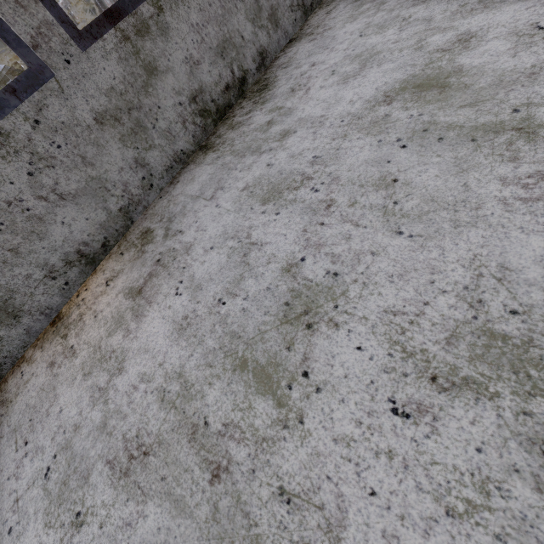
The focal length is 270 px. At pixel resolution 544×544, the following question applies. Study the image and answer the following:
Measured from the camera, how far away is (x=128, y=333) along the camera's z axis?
1304mm

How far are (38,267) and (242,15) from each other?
7.85 feet

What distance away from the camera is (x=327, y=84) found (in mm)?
1774

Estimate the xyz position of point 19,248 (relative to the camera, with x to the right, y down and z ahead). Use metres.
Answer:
(-1.40, -0.13, 1.51)

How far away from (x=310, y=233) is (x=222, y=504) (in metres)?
0.93

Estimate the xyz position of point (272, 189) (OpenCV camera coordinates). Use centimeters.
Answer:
(0, -43, 142)

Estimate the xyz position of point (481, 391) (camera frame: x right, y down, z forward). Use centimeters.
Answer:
(48, 28, 63)

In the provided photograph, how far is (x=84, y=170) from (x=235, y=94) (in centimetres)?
138

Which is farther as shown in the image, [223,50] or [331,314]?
[223,50]

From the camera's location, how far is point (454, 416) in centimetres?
63

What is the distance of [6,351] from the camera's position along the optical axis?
1.57 meters

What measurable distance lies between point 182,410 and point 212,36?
8.21ft

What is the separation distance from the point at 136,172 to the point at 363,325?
5.92 feet

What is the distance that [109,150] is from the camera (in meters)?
1.72

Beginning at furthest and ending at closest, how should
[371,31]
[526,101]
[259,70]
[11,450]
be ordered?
1. [259,70]
2. [371,31]
3. [11,450]
4. [526,101]

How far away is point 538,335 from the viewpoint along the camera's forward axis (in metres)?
0.64

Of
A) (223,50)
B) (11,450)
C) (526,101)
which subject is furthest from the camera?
(223,50)

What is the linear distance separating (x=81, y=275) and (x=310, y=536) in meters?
1.85

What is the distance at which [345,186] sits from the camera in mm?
1190

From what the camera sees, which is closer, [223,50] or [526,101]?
[526,101]

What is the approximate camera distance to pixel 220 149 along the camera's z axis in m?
1.97

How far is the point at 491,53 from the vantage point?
1237mm
